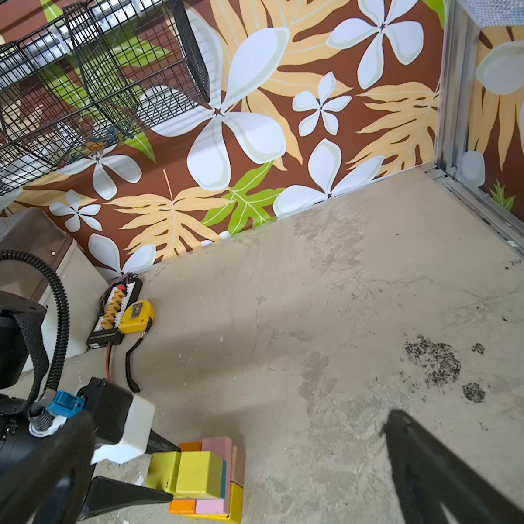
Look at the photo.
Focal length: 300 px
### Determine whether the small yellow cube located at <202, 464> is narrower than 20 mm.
no

